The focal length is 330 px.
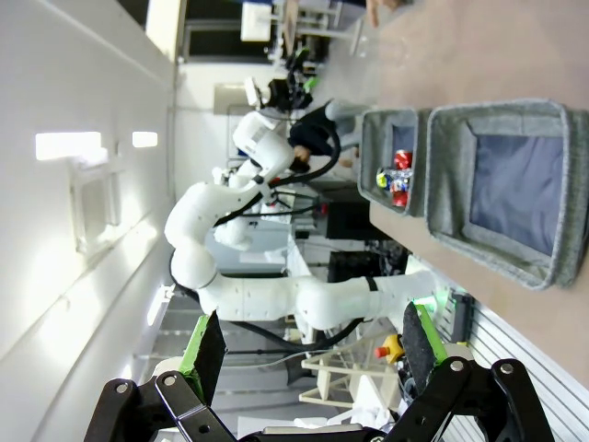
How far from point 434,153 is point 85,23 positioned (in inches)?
113.18

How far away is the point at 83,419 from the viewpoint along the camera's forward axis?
1.972m

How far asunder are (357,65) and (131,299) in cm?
366.1

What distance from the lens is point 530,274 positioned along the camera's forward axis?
34.2 centimetres

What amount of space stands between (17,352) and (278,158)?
1812 millimetres

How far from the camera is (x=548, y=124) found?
342mm

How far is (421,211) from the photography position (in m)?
0.641

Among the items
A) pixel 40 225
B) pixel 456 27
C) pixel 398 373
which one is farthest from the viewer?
pixel 40 225

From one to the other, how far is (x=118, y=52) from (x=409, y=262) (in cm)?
340.4

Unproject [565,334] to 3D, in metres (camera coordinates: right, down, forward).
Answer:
(0.355, 0.138, 0.322)

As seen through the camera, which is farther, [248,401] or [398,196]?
[248,401]

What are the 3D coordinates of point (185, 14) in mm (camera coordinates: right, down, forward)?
(-1959, -3905, 5104)

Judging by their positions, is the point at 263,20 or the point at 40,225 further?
the point at 263,20

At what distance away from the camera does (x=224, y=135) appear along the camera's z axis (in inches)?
224.95

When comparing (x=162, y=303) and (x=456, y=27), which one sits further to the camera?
(x=162, y=303)

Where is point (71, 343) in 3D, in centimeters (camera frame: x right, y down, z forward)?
(-161.1, 83.8, 199.5)

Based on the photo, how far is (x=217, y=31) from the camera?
17.585 feet

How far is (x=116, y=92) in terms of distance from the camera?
2.990m

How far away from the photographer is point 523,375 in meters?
0.083

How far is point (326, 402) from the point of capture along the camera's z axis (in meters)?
2.238

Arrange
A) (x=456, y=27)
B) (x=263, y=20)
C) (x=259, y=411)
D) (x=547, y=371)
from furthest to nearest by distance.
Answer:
(x=263, y=20) > (x=259, y=411) > (x=456, y=27) > (x=547, y=371)

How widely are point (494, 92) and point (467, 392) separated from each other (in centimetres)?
53.6

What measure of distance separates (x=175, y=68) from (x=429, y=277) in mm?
5752
